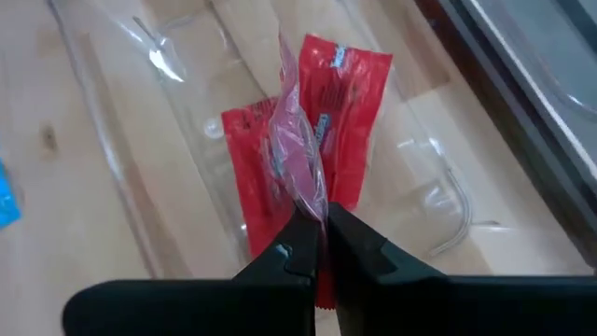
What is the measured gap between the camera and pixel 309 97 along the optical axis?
19.0cm

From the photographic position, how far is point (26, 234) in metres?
0.195

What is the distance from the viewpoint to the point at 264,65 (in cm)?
21.5

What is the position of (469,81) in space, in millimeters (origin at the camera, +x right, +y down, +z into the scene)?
(117, -58, 205)

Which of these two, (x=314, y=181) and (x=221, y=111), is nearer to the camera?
(x=314, y=181)

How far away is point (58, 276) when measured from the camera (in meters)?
0.189

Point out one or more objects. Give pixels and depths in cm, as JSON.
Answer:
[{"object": "red candy", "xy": [252, 173], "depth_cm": 18.5}]

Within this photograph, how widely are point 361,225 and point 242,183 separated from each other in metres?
0.113

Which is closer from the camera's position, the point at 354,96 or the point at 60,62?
the point at 354,96

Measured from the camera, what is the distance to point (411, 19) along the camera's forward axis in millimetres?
220

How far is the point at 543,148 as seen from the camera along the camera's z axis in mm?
183

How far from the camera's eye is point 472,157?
0.196 m

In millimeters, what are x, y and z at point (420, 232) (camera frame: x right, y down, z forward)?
(76, 40, 187)

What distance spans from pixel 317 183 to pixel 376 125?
0.115m

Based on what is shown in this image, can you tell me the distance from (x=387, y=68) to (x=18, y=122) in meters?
0.257

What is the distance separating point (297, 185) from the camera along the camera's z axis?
0.100 m

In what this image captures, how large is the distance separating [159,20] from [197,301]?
248 millimetres

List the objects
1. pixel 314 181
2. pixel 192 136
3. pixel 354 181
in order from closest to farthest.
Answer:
pixel 314 181
pixel 354 181
pixel 192 136
